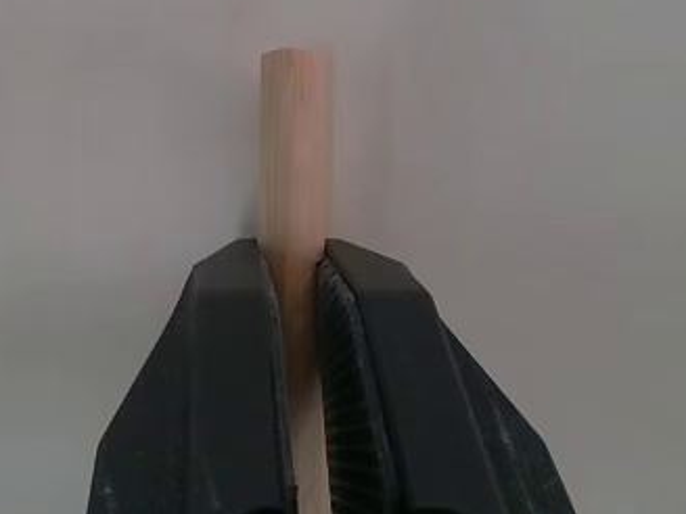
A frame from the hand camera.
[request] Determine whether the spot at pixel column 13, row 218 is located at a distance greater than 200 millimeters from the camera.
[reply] No.
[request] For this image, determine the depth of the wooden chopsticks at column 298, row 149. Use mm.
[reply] 97 millimeters.
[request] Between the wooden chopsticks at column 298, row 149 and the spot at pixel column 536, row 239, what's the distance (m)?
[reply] 0.034 meters.
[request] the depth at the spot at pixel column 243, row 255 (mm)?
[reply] 91 millimeters.
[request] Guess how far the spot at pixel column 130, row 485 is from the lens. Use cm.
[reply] 6.3 centimeters.
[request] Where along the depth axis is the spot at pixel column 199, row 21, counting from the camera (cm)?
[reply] 10.4 centimeters.
